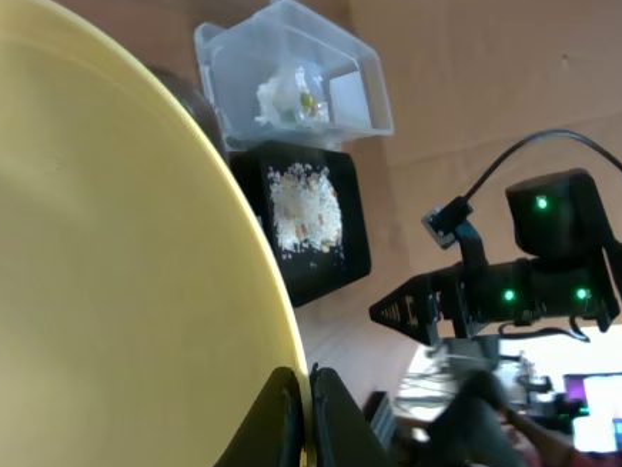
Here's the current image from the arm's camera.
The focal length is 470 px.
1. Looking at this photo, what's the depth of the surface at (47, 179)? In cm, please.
12.8
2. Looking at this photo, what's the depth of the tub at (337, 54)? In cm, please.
66.8
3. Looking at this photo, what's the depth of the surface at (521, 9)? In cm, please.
85.2
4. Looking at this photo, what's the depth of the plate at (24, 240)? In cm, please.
13.2
